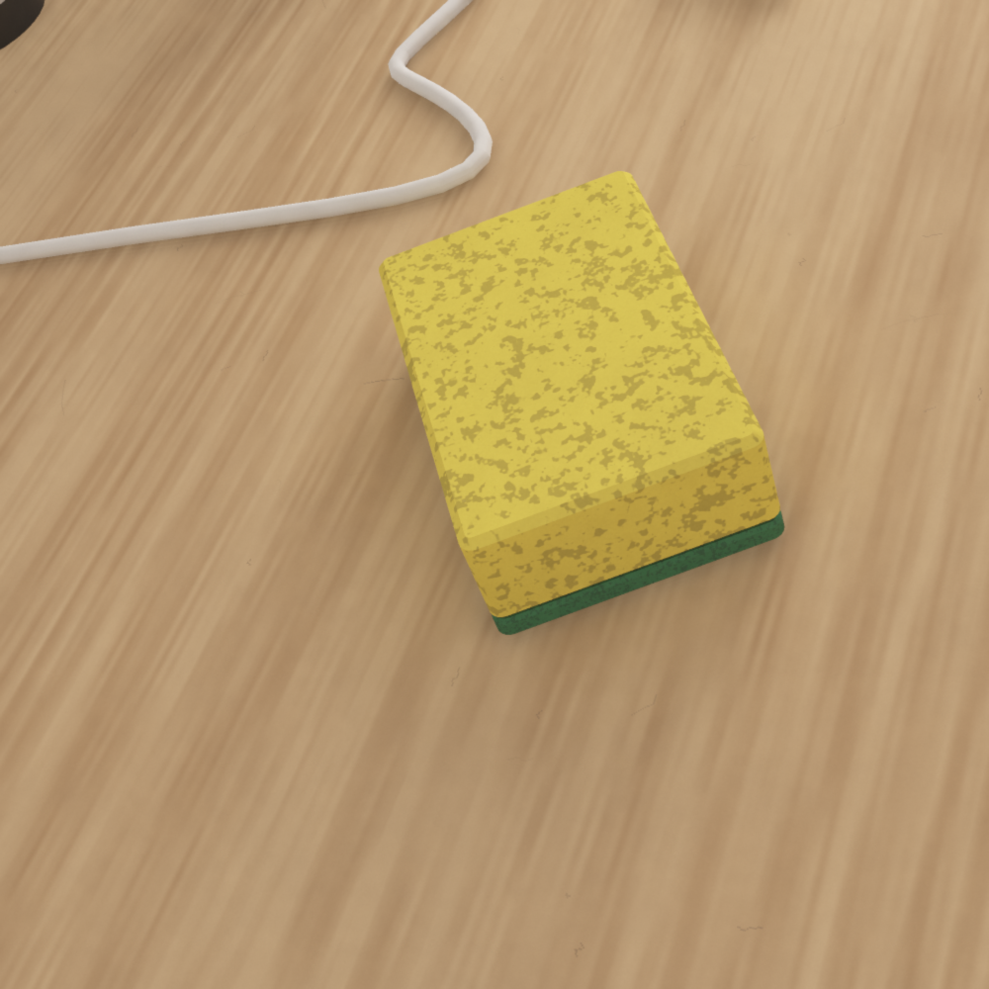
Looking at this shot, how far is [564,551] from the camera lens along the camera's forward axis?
367mm

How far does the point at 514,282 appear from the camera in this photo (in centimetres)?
41.2

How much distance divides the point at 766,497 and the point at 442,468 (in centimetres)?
7.3

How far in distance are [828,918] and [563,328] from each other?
5.98 inches

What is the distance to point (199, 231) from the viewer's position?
521mm

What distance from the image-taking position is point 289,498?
434mm

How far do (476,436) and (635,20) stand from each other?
0.708 ft

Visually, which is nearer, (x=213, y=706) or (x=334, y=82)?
(x=213, y=706)

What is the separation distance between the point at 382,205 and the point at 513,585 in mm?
176

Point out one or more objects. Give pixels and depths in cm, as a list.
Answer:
- sponge (577, 404): 37.8 cm

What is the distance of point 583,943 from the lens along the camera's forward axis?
1.077ft

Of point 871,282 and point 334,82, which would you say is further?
point 334,82

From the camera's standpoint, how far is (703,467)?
1.176 ft

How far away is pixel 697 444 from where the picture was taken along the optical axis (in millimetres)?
360

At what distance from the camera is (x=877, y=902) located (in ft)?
1.040

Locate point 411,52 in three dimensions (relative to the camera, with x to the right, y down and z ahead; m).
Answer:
(-0.028, -0.148, 0.555)

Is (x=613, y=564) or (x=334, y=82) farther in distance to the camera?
(x=334, y=82)

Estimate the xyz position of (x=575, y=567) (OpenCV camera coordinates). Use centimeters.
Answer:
(1.8, 1.6, 37.1)
